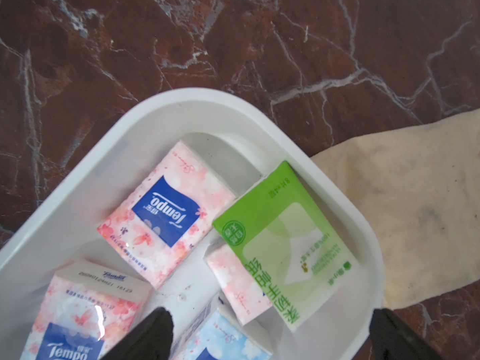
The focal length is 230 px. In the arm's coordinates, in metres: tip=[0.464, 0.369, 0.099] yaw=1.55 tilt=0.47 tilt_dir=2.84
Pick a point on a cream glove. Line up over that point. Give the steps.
Cream glove: pixel (445, 208)
Where the gripper would land: (265, 287)
Gap right in the picture ~ 0.160 m
Gap up in the picture ~ 0.033 m
Picture right, in the arm's axes = (cos(yaw), sin(yaw)) = (cos(1.55), sin(1.55)) = (0.021, 1.000)
Picture up, in the arm's axes = (-sin(yaw), cos(yaw)) = (-1.000, 0.021)
Move = gap right * picture right + gap up * picture up = 0.160 * (0.021, 1.000) + 0.033 * (-1.000, 0.021) = (-0.030, 0.161) m
Goal = tip + move = (0.464, 0.369) + (-0.030, 0.161) = (0.434, 0.530) m
Length of the move = sqrt((-0.030)**2 + 0.161**2) = 0.164 m
Lined up already (within 0.02 m)? 0.164 >= 0.02, so no
